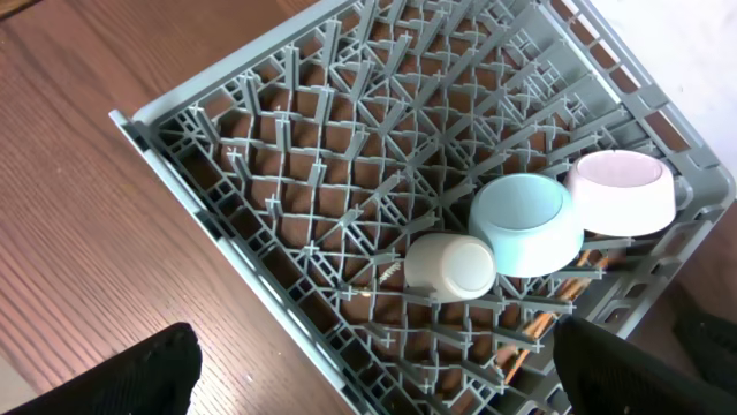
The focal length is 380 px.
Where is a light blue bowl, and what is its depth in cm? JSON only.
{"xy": [523, 219], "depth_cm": 36.7}
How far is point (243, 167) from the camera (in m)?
0.405
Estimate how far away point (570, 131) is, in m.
0.508
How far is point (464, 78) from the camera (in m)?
0.486
